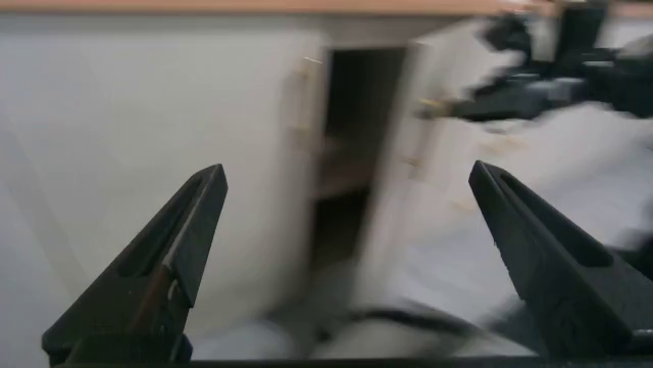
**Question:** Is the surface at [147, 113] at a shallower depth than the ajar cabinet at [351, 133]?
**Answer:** yes

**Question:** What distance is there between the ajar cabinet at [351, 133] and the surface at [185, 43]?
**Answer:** 310 mm

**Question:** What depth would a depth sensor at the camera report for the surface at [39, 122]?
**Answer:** 345 mm

